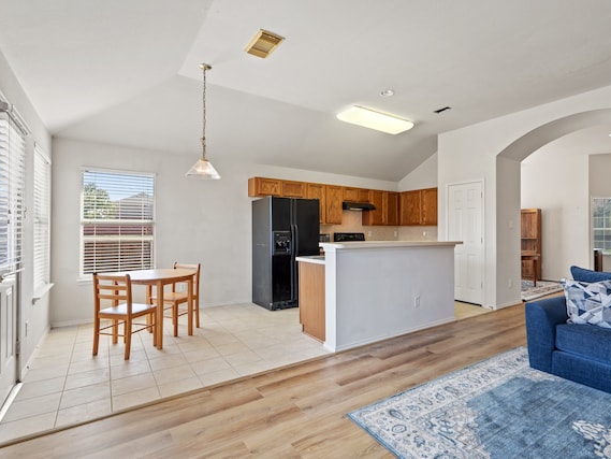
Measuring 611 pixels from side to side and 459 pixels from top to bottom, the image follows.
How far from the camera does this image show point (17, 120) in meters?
2.58

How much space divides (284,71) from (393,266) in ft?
7.97

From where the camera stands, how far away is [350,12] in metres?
2.46

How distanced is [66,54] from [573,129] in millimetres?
5896

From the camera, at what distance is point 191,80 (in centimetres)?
381

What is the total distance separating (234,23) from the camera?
104 inches

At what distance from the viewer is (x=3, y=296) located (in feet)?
7.55

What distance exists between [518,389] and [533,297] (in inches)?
161

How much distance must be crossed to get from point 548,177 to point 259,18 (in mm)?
8324

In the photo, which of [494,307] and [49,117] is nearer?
[49,117]

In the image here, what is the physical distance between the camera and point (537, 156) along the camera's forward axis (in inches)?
297

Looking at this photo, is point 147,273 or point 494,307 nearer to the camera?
point 147,273

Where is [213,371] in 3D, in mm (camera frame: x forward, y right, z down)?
(2853, -797, 1229)

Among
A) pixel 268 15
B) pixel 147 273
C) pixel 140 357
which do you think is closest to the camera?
pixel 268 15

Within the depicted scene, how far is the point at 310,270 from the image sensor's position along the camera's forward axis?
147 inches

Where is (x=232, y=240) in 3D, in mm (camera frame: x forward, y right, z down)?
(5587, -1235, 183)

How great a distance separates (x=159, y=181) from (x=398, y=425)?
14.8 feet

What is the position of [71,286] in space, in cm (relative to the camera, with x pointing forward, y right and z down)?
(437, -306, 75)

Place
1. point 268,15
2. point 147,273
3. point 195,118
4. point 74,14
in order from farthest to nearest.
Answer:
point 195,118 → point 147,273 → point 268,15 → point 74,14

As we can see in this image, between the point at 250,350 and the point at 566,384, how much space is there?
2716mm

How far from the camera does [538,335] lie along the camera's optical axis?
2.66m

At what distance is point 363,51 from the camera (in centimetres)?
303

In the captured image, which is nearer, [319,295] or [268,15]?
[268,15]
